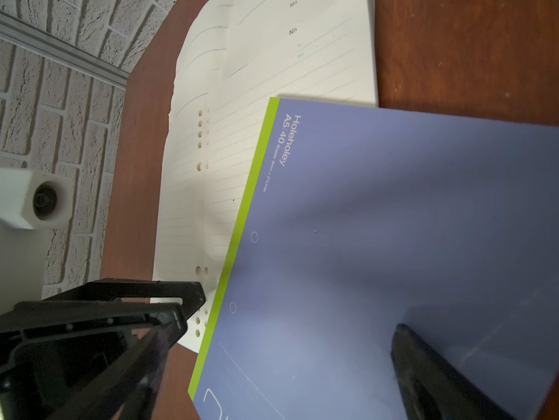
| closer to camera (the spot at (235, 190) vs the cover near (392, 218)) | the cover near (392, 218) |
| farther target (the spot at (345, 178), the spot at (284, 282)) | the spot at (284, 282) |
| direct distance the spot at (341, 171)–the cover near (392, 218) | 34 millimetres |
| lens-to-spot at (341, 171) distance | 121 millimetres |
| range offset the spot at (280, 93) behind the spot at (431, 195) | 66 millimetres |
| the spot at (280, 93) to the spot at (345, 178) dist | 78 millimetres |
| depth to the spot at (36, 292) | 157 millimetres |
